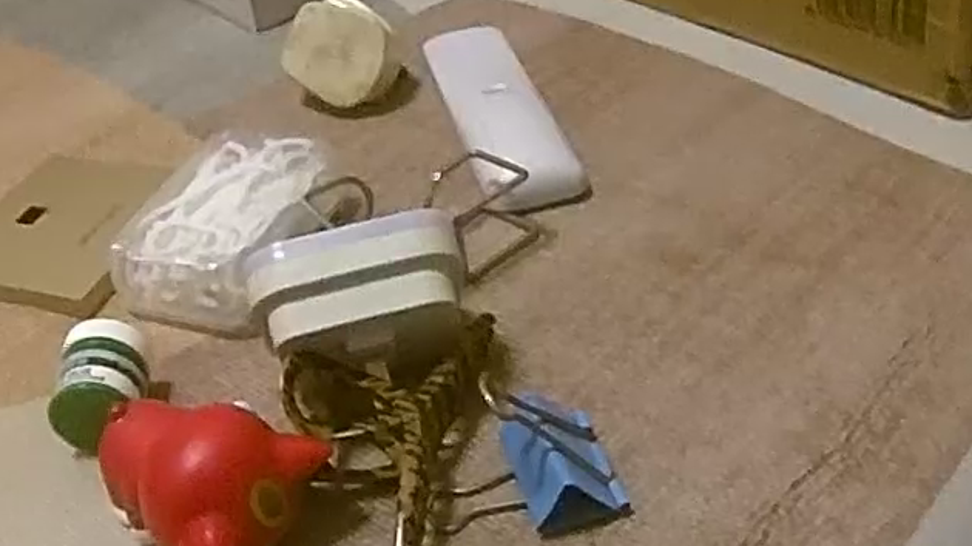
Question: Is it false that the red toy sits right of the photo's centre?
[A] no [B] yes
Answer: [B] yes

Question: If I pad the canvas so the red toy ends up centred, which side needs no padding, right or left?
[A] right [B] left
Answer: [A] right

